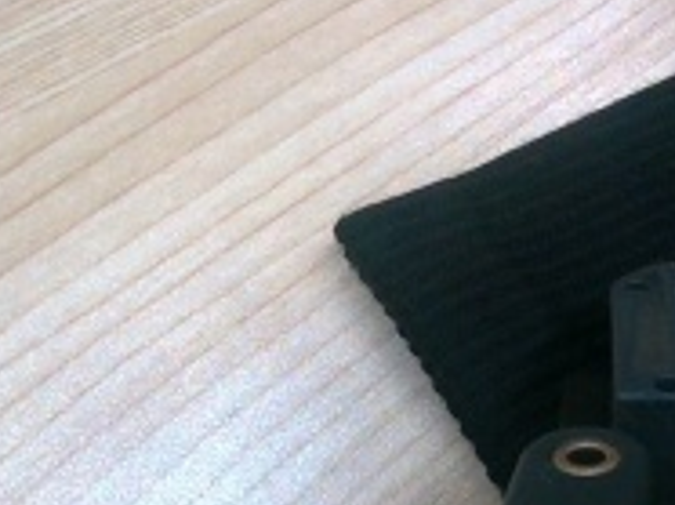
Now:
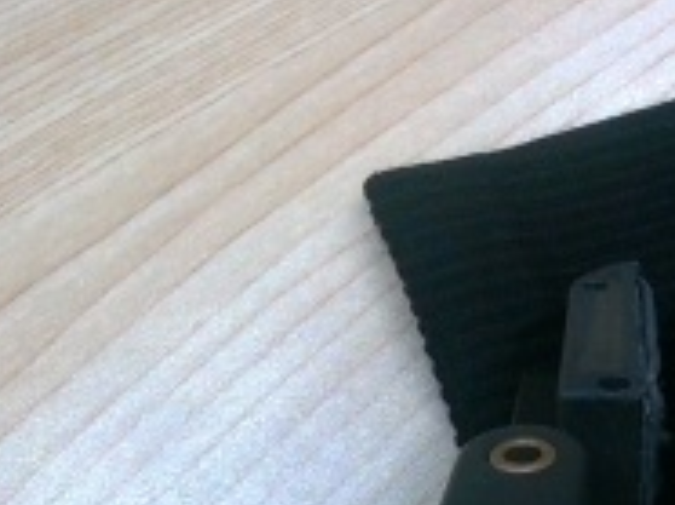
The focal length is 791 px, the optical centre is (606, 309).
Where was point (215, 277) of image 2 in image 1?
out of view
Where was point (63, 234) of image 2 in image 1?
out of view
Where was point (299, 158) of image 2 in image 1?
[43, 213]
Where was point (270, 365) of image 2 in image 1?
out of view
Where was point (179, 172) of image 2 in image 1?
out of view
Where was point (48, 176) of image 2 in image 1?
out of view
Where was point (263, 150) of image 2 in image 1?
[2, 205]
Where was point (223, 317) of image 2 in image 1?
out of view
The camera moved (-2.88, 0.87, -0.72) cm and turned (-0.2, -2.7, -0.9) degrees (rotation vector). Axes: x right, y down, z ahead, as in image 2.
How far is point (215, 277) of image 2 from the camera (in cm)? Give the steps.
In image 1: out of view, so can't triangulate
Depth ≈ 12.0 cm
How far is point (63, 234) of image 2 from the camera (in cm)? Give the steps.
In image 1: out of view, so can't triangulate
Depth ≈ 12.2 cm
